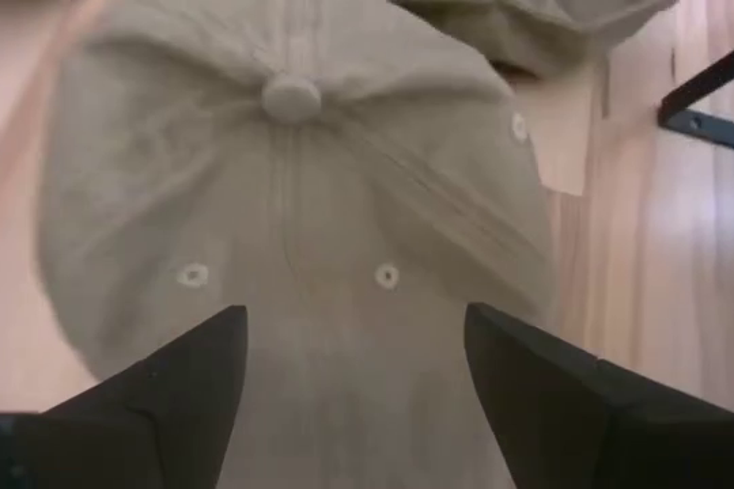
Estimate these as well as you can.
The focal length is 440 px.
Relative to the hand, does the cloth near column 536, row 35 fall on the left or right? right
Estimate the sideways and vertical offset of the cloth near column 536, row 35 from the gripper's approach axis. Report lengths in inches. right 4.0 and up 3.1
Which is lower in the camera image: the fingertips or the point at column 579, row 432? the point at column 579, row 432
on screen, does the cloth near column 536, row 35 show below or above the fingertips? above
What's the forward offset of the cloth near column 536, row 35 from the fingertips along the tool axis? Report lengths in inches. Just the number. 6.0
